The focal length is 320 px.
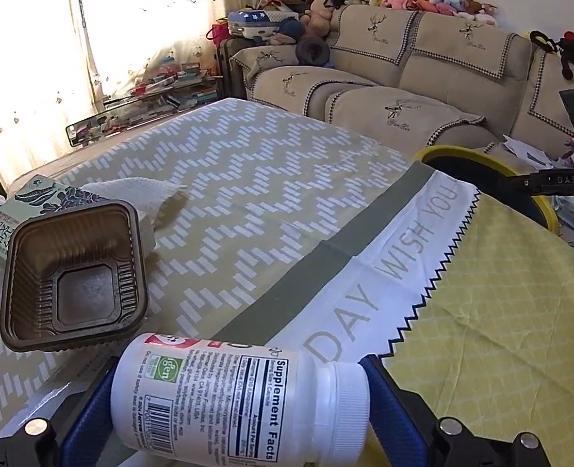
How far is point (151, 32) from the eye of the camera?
2038 millimetres

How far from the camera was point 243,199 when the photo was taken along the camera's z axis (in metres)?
0.242

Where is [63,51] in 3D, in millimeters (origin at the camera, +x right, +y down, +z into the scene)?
(-1589, -1491, 1683)

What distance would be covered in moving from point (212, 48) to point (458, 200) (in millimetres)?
2710

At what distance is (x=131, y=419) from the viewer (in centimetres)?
7.6

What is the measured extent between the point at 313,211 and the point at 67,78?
2.608 meters

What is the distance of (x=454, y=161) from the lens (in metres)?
0.449

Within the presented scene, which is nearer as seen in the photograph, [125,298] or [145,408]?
[145,408]

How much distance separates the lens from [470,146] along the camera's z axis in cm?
103.9

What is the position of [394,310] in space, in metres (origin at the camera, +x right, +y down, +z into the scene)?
(0.059, 0.039, 0.162)

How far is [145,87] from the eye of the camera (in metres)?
2.127

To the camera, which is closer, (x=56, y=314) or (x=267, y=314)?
(x=56, y=314)

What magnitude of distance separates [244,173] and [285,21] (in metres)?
2.280

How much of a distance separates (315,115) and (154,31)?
5.398 ft

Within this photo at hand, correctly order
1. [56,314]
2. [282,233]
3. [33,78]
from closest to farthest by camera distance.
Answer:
[56,314], [282,233], [33,78]

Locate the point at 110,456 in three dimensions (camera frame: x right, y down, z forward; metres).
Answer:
(-0.073, 0.094, 0.095)

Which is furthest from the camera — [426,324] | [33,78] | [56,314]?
[33,78]

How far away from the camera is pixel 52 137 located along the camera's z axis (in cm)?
194.9

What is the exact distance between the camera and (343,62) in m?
1.944

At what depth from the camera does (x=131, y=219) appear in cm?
13.4

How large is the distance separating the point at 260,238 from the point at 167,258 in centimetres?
6.1

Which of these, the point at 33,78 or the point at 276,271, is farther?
the point at 33,78

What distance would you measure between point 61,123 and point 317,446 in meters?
2.750
